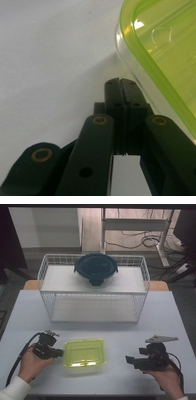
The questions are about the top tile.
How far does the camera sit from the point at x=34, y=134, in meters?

0.118

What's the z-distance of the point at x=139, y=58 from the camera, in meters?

0.127

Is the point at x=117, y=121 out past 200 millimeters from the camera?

no

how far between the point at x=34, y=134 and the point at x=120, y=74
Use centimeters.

7.1

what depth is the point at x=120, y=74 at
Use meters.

0.128

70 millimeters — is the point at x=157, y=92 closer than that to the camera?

no

